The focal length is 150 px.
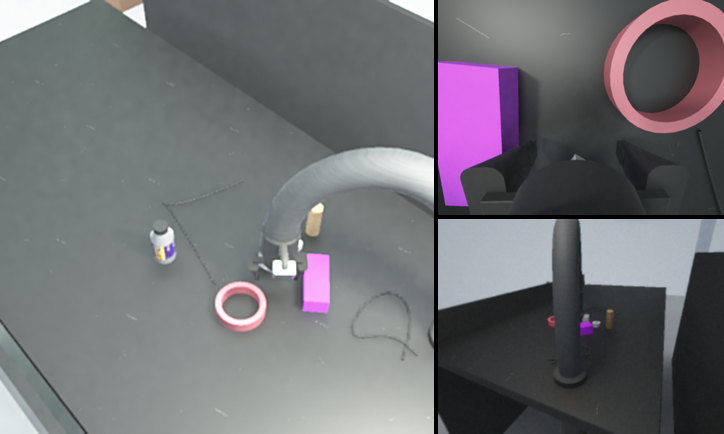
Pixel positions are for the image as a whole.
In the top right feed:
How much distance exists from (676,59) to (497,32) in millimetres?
150

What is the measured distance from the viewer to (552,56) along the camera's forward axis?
4.91 inches

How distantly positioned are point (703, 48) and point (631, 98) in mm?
69

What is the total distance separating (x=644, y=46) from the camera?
0.413ft

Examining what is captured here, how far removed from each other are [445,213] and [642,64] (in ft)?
0.83

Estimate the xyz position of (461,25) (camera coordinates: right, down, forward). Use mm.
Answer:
(-92, -63, 116)

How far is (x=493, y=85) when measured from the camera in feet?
0.31

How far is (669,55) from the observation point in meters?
0.13

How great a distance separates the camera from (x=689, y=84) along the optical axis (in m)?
0.14

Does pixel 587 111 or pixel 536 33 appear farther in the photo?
pixel 587 111

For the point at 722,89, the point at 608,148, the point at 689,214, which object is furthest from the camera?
the point at 689,214

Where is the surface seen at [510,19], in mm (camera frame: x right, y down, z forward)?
(-54, -68, 116)

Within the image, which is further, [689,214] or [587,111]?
[689,214]

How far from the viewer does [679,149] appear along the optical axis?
0.16 metres

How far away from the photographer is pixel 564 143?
0.483ft

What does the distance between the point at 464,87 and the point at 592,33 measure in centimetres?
9.9

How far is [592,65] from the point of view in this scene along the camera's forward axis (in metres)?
0.13

